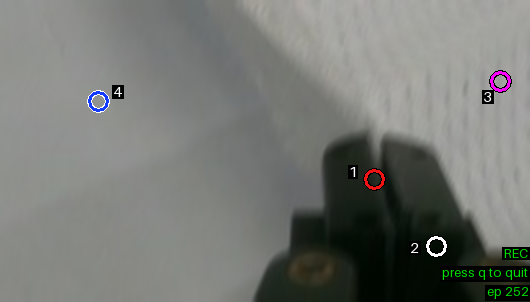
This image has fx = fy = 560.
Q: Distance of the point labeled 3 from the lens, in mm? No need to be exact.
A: 170
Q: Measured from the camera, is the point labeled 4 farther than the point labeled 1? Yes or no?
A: Yes.
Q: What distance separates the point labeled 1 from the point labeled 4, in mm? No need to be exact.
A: 72
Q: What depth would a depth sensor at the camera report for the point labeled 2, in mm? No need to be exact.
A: 79
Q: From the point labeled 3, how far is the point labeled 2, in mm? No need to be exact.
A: 109
